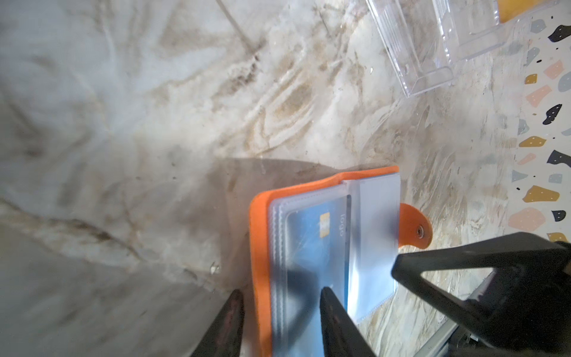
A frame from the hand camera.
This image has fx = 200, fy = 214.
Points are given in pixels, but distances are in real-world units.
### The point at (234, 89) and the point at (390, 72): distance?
13.1 cm

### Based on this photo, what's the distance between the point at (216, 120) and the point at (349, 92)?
9.1 cm

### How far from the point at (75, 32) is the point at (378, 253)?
17.9 cm

